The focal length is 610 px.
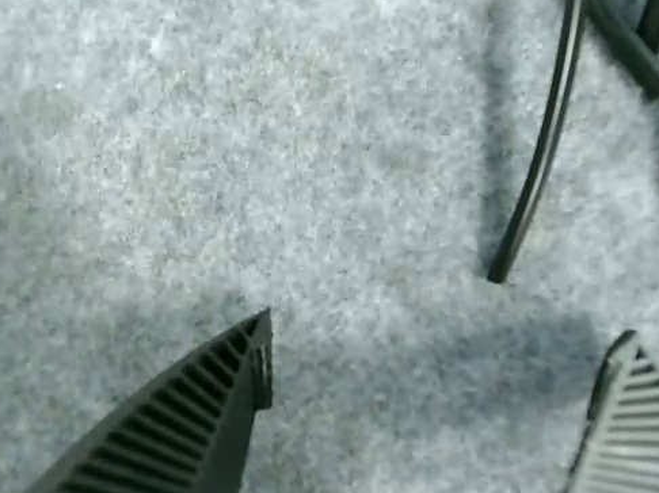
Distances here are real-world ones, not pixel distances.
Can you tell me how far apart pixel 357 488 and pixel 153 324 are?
56mm

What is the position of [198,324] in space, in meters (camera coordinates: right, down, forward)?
(-0.029, 0.017, 0.133)

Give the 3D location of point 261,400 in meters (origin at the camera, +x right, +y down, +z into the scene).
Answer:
(-0.013, 0.029, 0.116)

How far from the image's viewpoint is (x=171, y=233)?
0.134 m

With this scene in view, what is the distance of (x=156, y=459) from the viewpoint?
0.089 metres

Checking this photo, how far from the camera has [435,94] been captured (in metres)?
0.127

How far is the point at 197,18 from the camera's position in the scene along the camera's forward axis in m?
0.133

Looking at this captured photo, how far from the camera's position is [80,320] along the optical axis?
0.137m

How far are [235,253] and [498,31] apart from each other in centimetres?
7.1

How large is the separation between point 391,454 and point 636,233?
65 mm

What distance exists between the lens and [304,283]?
0.130 metres

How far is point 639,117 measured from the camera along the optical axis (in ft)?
0.398

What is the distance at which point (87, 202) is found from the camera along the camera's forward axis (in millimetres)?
137

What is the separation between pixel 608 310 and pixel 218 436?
7.8 centimetres

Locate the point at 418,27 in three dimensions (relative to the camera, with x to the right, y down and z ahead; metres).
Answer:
(0.018, -0.045, 0.127)

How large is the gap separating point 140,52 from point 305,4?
0.038 metres

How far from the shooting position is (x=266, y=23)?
131 mm
